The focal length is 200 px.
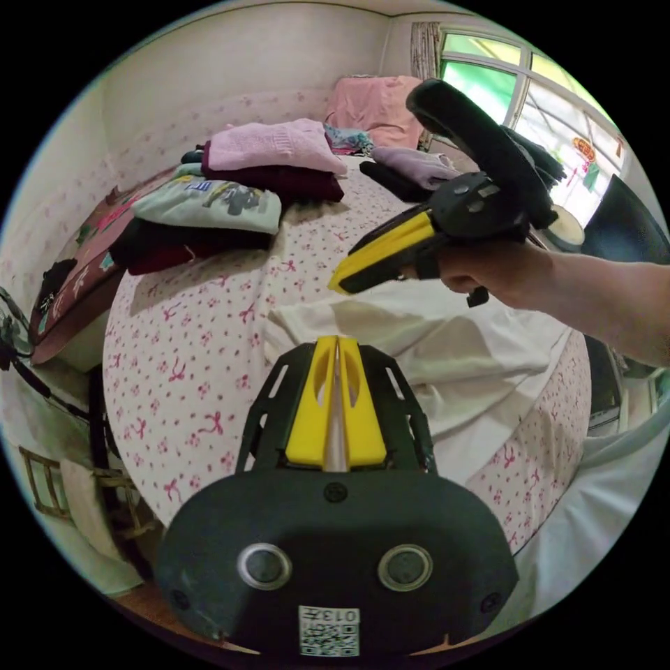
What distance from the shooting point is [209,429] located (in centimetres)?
16.3

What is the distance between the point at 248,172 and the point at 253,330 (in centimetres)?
28.3

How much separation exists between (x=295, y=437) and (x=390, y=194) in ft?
1.948

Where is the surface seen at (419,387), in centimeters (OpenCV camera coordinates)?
(8.8, 5.2, 19.8)

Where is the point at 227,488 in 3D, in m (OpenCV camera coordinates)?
(-0.033, 0.045, 0.043)

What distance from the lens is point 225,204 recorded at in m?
0.213

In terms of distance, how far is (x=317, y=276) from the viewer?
267 millimetres

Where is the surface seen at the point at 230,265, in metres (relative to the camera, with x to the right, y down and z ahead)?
(-0.167, -0.115, 0.269)

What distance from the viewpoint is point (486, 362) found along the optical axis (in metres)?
0.210

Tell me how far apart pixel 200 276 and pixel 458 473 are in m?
0.436

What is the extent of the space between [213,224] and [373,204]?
355mm

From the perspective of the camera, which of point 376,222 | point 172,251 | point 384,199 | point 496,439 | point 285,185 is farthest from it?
point 384,199

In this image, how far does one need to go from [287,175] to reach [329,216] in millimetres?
116

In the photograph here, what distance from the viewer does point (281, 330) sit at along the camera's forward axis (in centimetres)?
21.0

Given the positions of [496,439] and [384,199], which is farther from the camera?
[384,199]

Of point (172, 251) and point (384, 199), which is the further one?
point (384, 199)

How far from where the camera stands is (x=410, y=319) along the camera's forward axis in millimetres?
244

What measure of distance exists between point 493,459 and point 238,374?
315mm

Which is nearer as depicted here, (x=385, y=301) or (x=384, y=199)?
(x=385, y=301)

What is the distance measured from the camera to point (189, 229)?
8.09 inches

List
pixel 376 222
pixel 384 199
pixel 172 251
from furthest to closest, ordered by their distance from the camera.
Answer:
1. pixel 384 199
2. pixel 376 222
3. pixel 172 251

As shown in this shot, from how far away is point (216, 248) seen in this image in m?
0.257

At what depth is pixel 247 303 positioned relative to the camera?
0.237 meters
